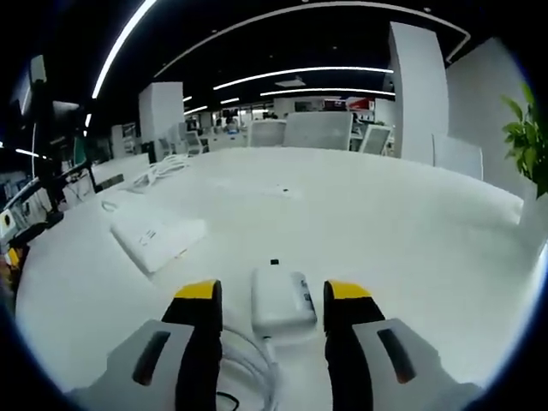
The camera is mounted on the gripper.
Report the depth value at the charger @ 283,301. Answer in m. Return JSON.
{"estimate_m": 0.088}

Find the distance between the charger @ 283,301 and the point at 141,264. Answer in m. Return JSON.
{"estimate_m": 0.170}

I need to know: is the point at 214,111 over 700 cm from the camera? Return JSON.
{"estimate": false}

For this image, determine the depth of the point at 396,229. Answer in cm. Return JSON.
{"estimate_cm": 19.9}

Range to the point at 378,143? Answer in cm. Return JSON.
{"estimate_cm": 133.8}

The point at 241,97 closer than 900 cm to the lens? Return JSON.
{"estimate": true}

